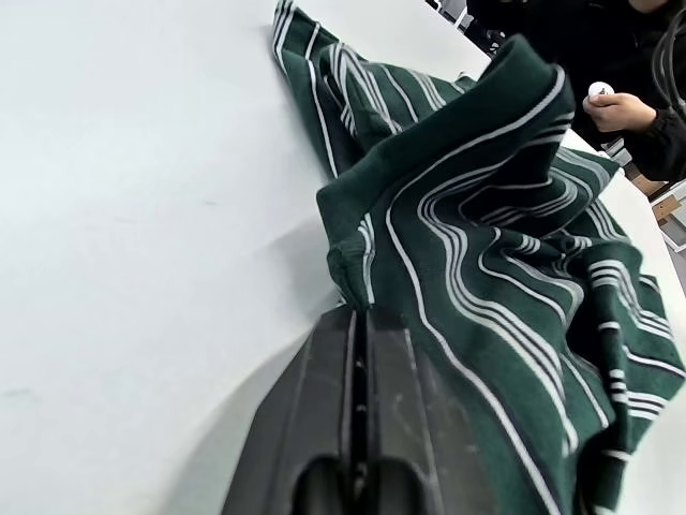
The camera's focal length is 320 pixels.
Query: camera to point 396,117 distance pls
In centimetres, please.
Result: Depth: 15.7 centimetres.
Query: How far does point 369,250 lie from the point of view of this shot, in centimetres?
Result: Somewhere near 10.5 centimetres.
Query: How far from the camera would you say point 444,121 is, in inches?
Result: 4.0 inches.
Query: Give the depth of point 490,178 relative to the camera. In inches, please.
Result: 4.9 inches from the camera.
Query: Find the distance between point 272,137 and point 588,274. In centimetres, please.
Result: I get 15.8 centimetres.
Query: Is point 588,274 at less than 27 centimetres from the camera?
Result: yes
